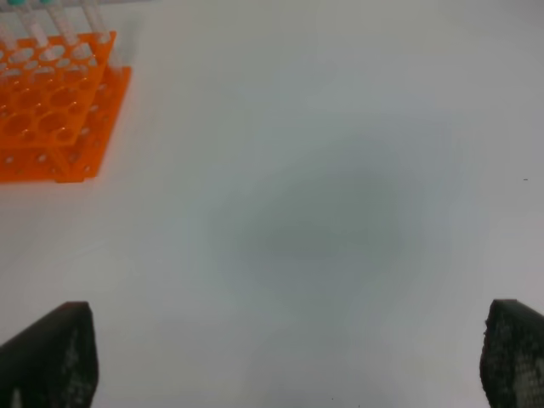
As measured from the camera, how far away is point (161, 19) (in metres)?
0.683

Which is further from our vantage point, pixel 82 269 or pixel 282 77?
pixel 282 77

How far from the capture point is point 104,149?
541mm

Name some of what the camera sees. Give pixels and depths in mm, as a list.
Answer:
- rack (51, 111): 496 mm

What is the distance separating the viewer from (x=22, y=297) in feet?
1.438

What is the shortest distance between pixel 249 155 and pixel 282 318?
18.1 cm

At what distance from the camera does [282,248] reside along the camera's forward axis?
447 mm

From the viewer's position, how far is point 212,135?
54.0 centimetres

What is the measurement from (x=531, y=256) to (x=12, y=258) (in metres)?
0.442

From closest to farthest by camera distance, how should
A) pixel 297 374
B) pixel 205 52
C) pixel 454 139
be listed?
pixel 297 374 → pixel 454 139 → pixel 205 52

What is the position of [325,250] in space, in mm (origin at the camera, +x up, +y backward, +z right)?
(-39, -442, 44)

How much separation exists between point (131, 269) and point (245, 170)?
0.468ft

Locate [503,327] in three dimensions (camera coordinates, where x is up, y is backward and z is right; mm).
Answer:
(-27, -115, 50)

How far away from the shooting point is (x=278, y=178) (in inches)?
19.51

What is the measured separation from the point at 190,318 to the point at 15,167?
0.248 metres

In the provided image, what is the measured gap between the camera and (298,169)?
0.501m

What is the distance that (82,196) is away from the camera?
1.652 ft
